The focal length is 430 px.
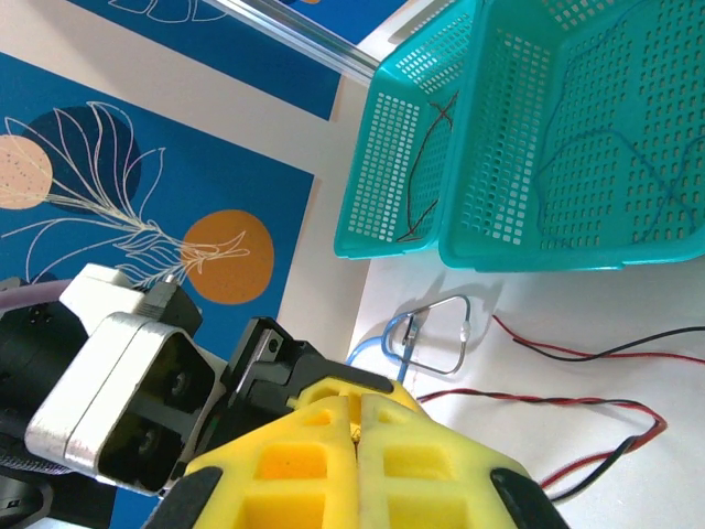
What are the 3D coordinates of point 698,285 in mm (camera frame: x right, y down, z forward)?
(277, 17, 341)

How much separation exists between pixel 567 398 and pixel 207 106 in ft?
2.188

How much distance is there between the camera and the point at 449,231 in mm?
465

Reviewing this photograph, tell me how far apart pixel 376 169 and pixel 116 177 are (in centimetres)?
40.9

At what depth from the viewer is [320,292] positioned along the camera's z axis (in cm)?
81.6

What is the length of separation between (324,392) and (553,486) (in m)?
0.344

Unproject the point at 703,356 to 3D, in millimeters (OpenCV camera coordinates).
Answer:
(268, 70, 326)

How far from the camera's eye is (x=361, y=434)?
0.074 metres

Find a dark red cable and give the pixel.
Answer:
(421, 150)

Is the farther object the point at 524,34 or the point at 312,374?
the point at 524,34

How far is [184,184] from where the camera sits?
27.65 inches

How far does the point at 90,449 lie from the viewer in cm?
11.1

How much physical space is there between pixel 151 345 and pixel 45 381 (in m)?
0.086

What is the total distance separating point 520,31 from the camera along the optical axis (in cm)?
51.2

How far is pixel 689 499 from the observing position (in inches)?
12.27

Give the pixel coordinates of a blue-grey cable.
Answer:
(584,132)

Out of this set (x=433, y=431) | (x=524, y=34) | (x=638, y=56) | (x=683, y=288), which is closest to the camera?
(x=433, y=431)

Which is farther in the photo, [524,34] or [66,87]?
[66,87]

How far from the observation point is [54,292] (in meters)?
0.178
